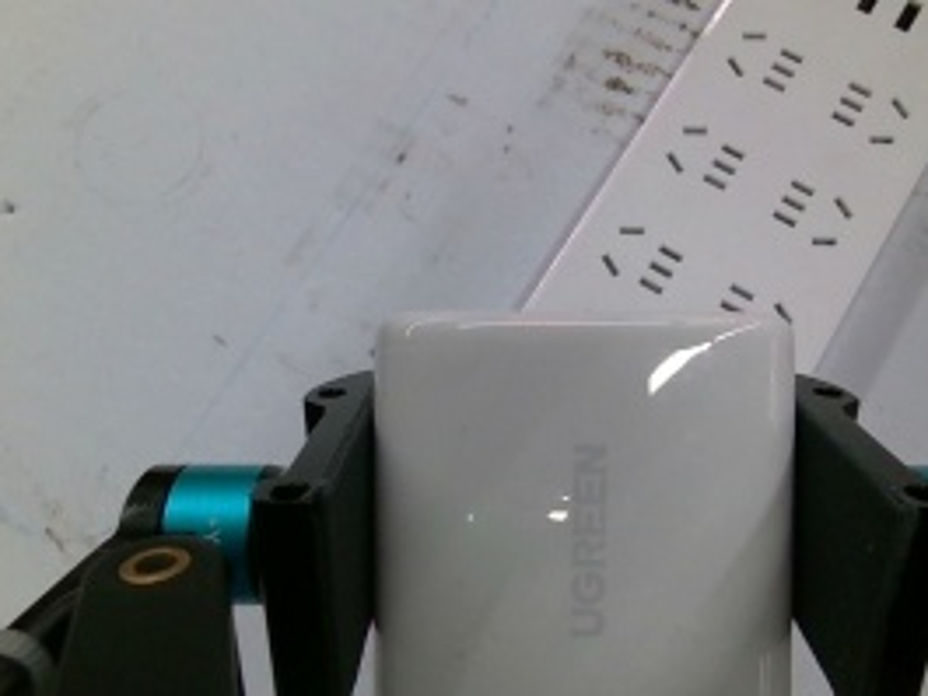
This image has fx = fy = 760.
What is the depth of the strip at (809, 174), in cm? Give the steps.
True size: about 8.6 cm
Endpoints: (662, 94), (895, 222)
Apparent size = sqrt((895 - 662)^2 + (222 - 94)^2) = 266 px
Depth = focal length * true size / apparent size = 760 * 8.6 / 266 = 24.6 cm
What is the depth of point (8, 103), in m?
0.294
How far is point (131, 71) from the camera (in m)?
0.295
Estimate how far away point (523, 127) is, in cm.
28.4
